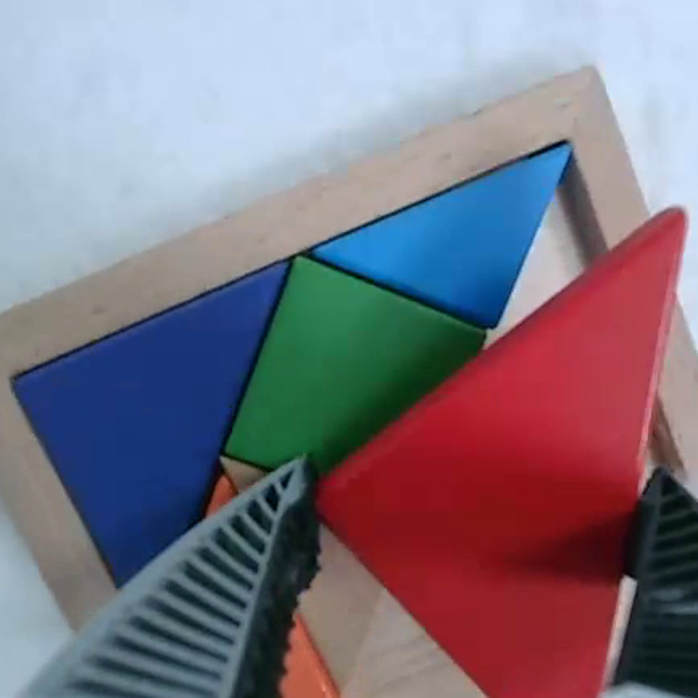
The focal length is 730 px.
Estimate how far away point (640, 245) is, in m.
0.100
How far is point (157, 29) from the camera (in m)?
0.124
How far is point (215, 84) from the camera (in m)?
0.126
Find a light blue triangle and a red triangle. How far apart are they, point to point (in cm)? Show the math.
Light blue triangle: at (450, 250), depth ≈ 12.3 cm
Red triangle: at (487, 505), depth ≈ 11.1 cm
Gap in the image plane ≈ 4.1 cm
Depth gap = 12.3 - 11.1 = 1.2 cm
Straight-line distance = sqrt(gap in the image plane^2 + depth gap^2) = sqrt(4.1^2 + 1.2^2) = 4.3 cm
